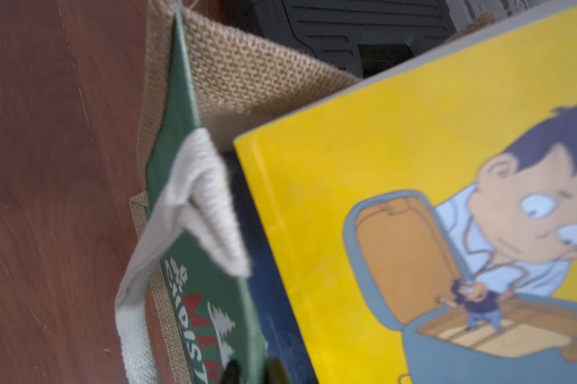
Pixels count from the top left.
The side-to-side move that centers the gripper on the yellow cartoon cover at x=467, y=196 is 6.9 centimetres right.
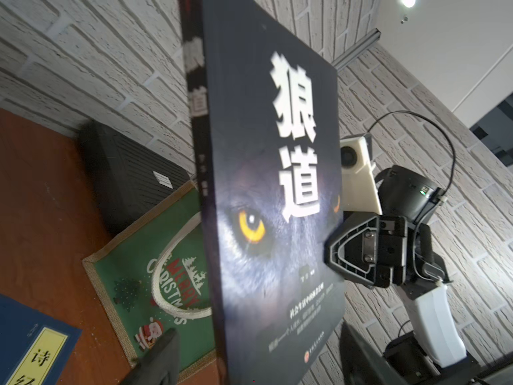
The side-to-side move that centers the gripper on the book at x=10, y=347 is 28.9 centimetres left.
